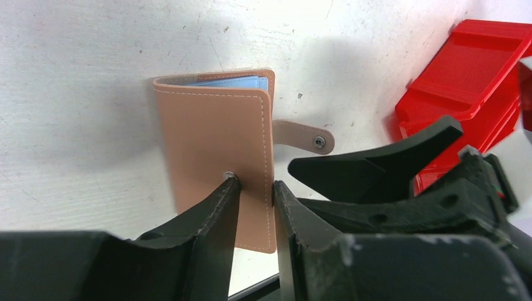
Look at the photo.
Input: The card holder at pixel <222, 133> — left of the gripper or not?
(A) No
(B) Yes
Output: (B)
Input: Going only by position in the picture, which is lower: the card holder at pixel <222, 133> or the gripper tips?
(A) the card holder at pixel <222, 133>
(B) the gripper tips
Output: (B)
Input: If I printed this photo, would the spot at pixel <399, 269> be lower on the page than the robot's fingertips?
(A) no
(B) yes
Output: (B)
